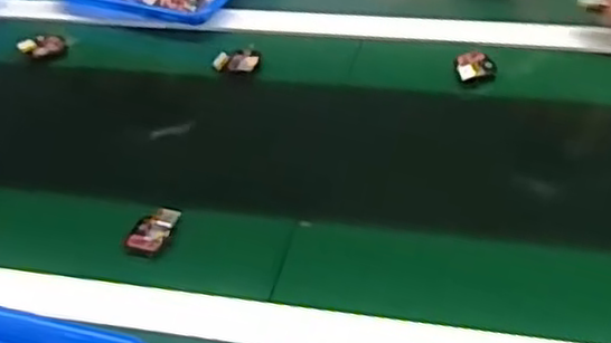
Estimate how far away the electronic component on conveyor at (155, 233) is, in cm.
69.8
